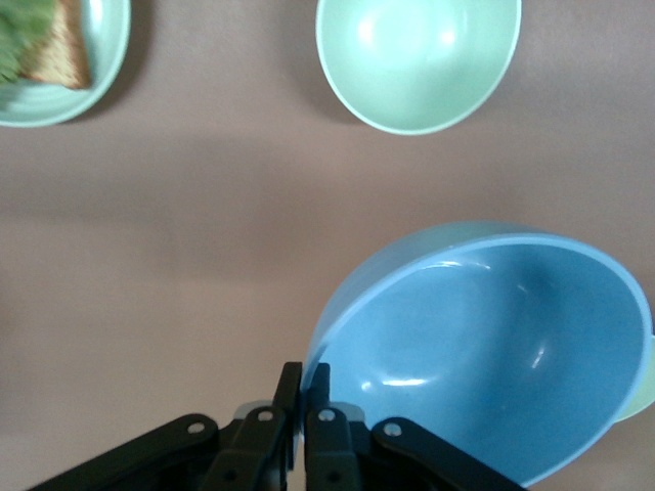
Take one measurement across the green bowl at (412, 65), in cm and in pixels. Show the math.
Physical size ≈ 12.7 cm
Edge pixels: (322, 67), (507, 67)
Apparent size = 507 - 322 = 185 px
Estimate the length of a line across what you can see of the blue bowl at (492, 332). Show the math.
Physical size ≈ 11.8 cm
Edge pixels: (342, 284), (632, 394)
Apparent size = sqrt((632 - 342)^2 + (394 - 284)^2) = 310 px
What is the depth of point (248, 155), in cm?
34.7
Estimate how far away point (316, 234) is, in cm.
38.3
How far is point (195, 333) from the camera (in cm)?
43.0
